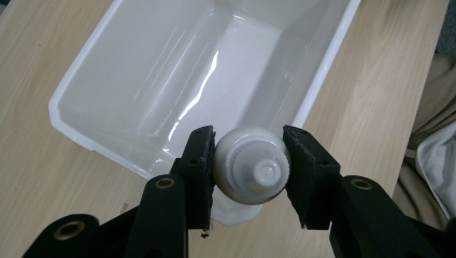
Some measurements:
[request] I need the width of the small round white bottle.
[reply] 0.028 meters
